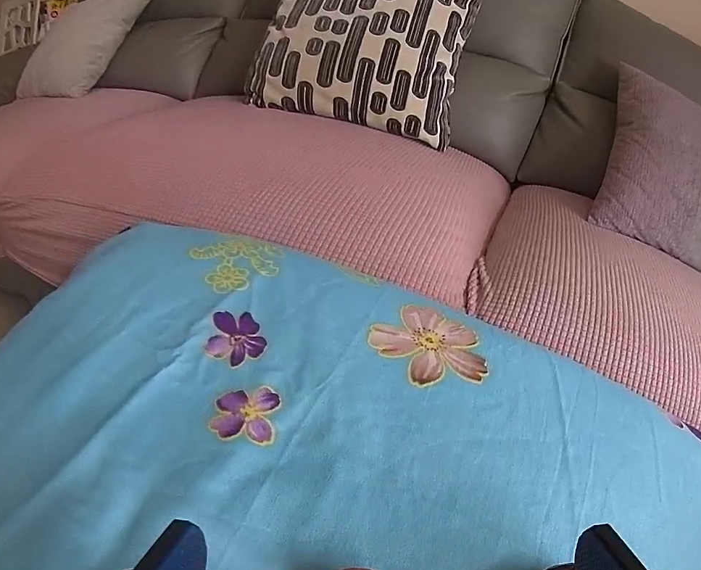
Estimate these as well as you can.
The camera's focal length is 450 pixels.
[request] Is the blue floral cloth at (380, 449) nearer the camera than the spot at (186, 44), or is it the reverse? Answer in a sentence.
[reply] Depth-wise, of the blue floral cloth at (380, 449) and the spot at (186, 44), the nearer is the blue floral cloth at (380, 449).
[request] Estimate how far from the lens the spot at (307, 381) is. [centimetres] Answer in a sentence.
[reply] In camera coordinates, the spot at (307, 381) has a depth of 27cm.
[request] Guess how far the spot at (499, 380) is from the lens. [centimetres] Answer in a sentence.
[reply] In camera coordinates, the spot at (499, 380) has a depth of 30cm.
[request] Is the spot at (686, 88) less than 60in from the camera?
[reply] Yes
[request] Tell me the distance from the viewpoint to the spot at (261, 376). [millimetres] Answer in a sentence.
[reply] The distance between the lens and the spot at (261, 376) is 271mm.
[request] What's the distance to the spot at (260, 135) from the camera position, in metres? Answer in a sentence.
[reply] In camera coordinates, the spot at (260, 135) has a depth of 0.66m.
